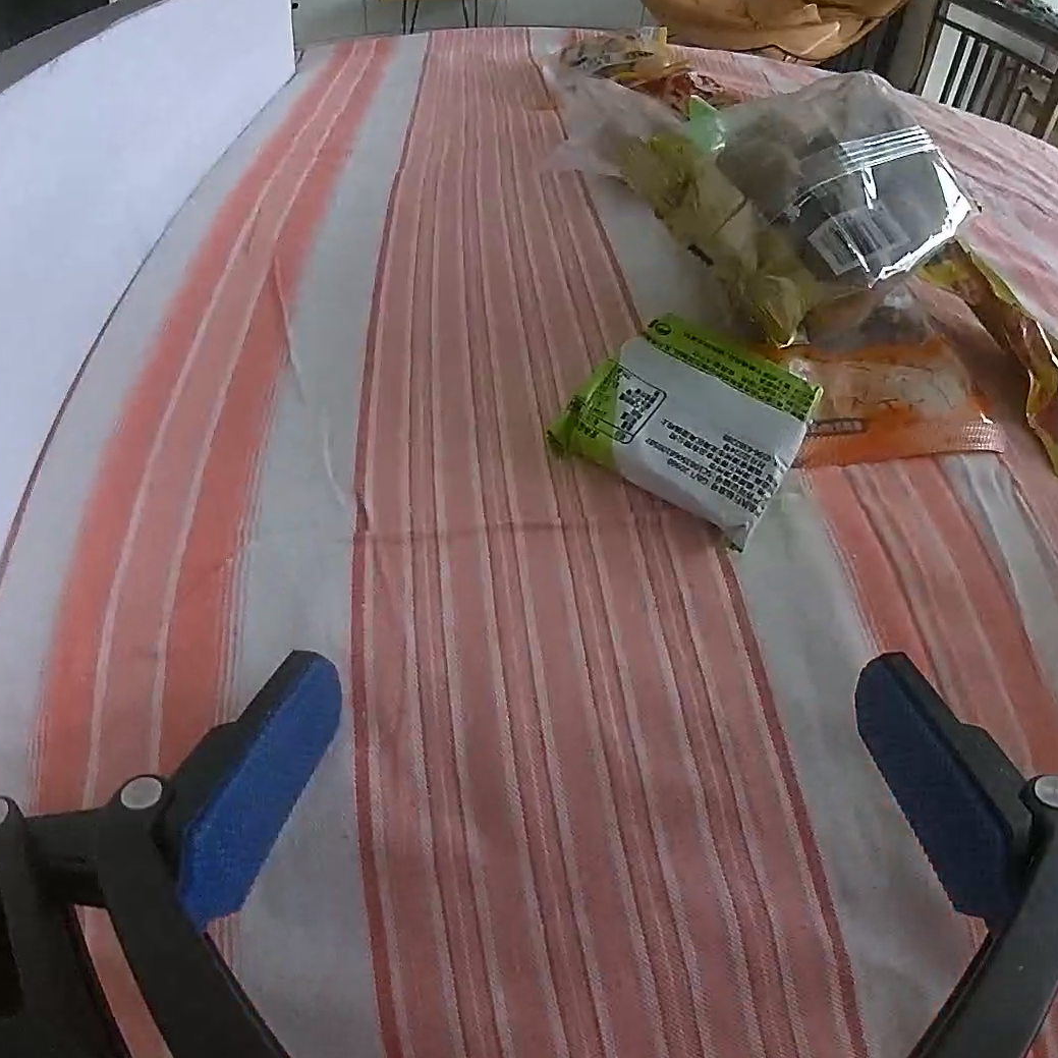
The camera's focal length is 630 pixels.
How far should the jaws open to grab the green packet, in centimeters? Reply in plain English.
It measures about 5.2 centimeters.

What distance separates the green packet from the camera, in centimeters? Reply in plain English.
Roughly 14.8 centimeters.

